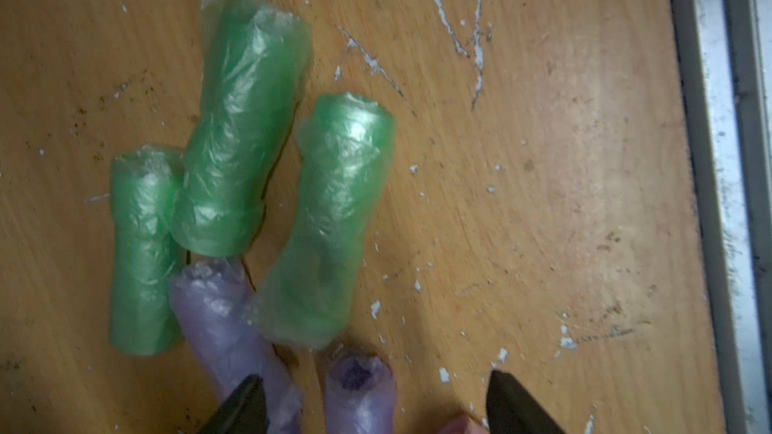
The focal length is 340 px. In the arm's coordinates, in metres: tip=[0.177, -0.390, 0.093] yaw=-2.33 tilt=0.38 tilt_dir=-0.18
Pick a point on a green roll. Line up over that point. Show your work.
Green roll: pixel (258, 39)
Spot straight below the gripper: (405, 279)
Gap right in the image: about -0.056 m
Gap up in the image: about 0.104 m
Image right, in the arm's axes = (cos(yaw), sin(yaw)) = (cos(-2.33), sin(-2.33)) = (-0.688, -0.725)
Image up, in the arm's axes = (-sin(yaw), cos(yaw)) = (0.725, -0.688)
Move = gap right * image right + gap up * image up = -0.056 * (-0.688, -0.725) + 0.104 * (0.725, -0.688) = (0.114, -0.031) m
New position = tip + move = (0.177, -0.390) + (0.114, -0.031) = (0.291, -0.421) m
Distance to move = sqrt(0.114^2 + (-0.031)^2) = 0.118 m
Lined up before the move (within 0.02 m)? 0.118 >= 0.02, so no
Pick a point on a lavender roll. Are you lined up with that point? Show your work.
Lavender roll: pixel (212, 292)
Spot straight below the gripper: (405, 279)
Gap right in the image: about -0.088 m
Gap up in the image: about 0.001 m
Image right, in the arm's axes = (cos(yaw), sin(yaw)) = (cos(-2.33), sin(-2.33)) = (-0.688, -0.725)
Image up, in the arm's axes = (-sin(yaw), cos(yaw)) = (0.725, -0.688)
Move = gap right * image right + gap up * image up = -0.088 * (-0.688, -0.725) + 0.001 * (0.725, -0.688) = (0.061, 0.063) m
New position = tip + move = (0.177, -0.390) + (0.061, 0.063) = (0.238, -0.327) m
Distance to move = sqrt(0.061^2 + 0.063^2) = 0.088 m
Lined up (within 0.02 m)? 0.088 >= 0.02, so no
